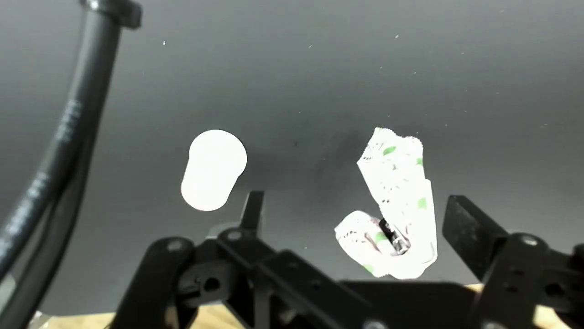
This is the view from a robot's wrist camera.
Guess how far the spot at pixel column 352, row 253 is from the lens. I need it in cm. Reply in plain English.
From where the picture was taken, the spot at pixel column 352, row 253 is about 37.3 centimetres away.
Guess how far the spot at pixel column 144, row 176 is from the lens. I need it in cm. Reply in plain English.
From where the picture was taken, the spot at pixel column 144, row 176 is about 54.6 centimetres away.
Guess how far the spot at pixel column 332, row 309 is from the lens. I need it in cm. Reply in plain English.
From where the picture was taken, the spot at pixel column 332, row 309 is about 7.4 centimetres away.
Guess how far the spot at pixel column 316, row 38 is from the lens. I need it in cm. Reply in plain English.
From where the picture was taken, the spot at pixel column 316, row 38 is about 46.5 centimetres away.
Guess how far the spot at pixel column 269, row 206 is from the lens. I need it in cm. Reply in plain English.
From where the picture was taken, the spot at pixel column 269, row 206 is about 58.2 centimetres away.
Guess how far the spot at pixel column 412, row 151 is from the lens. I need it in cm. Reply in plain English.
From where the picture was taken, the spot at pixel column 412, row 151 is about 37.2 centimetres away.
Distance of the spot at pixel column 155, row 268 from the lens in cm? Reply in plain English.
The z-distance from the camera to the spot at pixel column 155, row 268 is 9.7 centimetres.
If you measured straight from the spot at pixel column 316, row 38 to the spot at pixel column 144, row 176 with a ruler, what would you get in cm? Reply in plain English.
The spot at pixel column 316, row 38 and the spot at pixel column 144, row 176 sit about 34.5 centimetres from each other.
